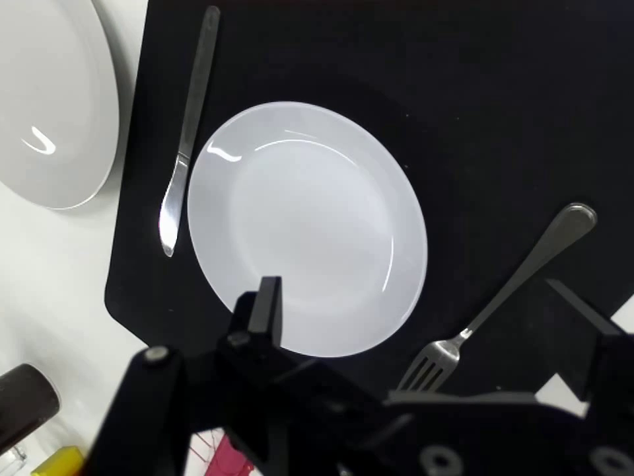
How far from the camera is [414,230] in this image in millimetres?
290

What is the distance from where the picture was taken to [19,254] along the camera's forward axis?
53.7cm

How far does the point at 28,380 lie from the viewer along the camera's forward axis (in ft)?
1.969

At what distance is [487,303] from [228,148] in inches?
8.19

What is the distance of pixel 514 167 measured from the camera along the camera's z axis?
0.853 feet

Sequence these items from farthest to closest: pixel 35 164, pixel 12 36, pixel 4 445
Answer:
pixel 4 445 > pixel 35 164 > pixel 12 36

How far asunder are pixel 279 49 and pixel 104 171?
19.3 cm

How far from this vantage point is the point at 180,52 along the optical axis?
0.332 metres

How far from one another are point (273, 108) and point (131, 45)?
142 mm

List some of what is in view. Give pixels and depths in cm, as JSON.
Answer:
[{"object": "small white plate", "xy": [308, 224], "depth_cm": 32.9}, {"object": "larger white plate", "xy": [37, 98], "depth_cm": 41.4}, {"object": "silver fork", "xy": [514, 281], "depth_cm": 28.0}, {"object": "knife", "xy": [190, 119], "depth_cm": 34.9}]

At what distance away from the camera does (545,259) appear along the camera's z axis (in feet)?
0.882

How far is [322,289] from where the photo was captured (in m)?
0.343

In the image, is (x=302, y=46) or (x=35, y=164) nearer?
(x=302, y=46)

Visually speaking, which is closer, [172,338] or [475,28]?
[475,28]

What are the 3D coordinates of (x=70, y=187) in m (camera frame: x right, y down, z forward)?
(-0.229, -0.047, 0.420)

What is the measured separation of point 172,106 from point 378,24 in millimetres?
175

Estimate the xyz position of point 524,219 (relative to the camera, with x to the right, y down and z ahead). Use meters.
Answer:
(0.122, -0.011, 0.268)

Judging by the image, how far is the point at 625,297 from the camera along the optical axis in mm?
260
